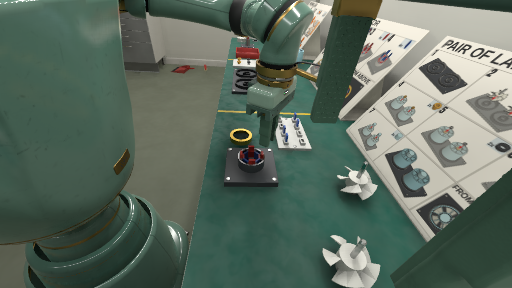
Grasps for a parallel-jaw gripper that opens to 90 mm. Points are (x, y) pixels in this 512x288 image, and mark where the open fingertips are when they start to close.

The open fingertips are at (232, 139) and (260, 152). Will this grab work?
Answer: No

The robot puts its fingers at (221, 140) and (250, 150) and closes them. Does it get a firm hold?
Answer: No

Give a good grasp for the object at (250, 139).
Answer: [[225, 137], [256, 138]]

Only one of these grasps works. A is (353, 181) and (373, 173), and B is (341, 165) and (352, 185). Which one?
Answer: A

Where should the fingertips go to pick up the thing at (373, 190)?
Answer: [[344, 170], [368, 169]]

